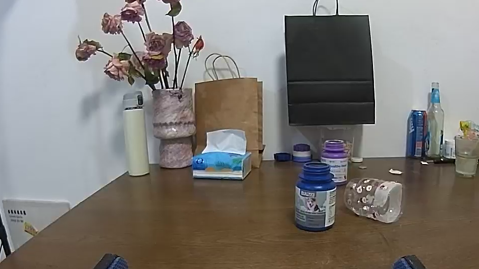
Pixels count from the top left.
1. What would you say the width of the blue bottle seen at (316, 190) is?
6.0 cm.
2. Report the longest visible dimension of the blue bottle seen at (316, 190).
10.5 cm.
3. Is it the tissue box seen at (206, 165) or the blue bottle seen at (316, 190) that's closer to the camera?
The blue bottle.
